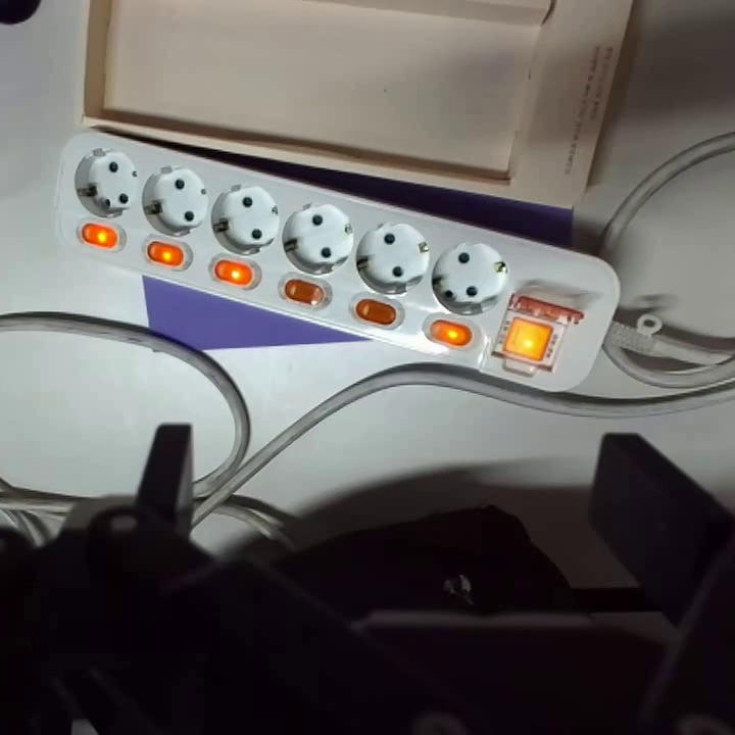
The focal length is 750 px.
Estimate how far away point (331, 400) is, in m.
0.47
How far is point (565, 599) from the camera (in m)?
0.43
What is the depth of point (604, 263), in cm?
38.1
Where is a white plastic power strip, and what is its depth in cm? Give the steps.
Pixel: (478, 297)
Endpoints: (58, 186), (605, 333)
Size in pixels = sqrt((605 - 58)^2 + (333 - 186)^2) = 566 px
Real size: about 31.2 cm
Depth = focal length * real size / size in pixels = 750 * 31.2 / 566 = 41.3 cm
